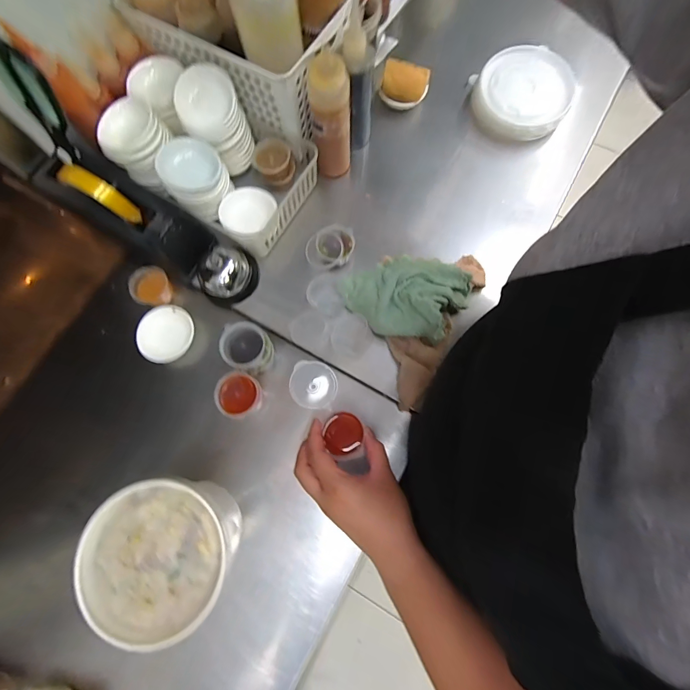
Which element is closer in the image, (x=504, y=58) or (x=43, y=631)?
(x=43, y=631)

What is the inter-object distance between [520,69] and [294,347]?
52.8 cm

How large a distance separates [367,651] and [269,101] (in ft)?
4.86

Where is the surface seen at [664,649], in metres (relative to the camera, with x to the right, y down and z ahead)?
(0.118, 0.112, 0.128)

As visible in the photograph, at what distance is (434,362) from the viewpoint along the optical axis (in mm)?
434

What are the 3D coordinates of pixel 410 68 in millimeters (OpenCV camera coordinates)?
(94, -395, 496)

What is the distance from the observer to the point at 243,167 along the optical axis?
49.6 cm

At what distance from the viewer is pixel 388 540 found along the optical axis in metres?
0.31

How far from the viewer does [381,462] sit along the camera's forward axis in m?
0.35

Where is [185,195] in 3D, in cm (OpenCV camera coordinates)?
(-19.4, -18.2, 42.5)

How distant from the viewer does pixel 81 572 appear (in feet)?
1.04

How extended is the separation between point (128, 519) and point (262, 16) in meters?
0.52

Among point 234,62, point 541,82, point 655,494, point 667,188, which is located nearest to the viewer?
point 655,494

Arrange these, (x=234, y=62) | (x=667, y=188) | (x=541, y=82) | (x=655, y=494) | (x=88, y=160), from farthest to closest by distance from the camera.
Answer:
(x=541, y=82) → (x=88, y=160) → (x=234, y=62) → (x=667, y=188) → (x=655, y=494)

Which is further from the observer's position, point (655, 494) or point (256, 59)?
point (256, 59)

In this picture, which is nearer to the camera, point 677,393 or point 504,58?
point 677,393

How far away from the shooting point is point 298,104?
43.1 centimetres

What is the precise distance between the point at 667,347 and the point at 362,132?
0.49 meters

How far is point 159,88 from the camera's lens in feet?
1.49

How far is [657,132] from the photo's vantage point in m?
0.19

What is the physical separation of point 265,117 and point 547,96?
1.335ft

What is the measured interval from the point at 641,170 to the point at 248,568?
511mm

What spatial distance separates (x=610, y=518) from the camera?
152 mm
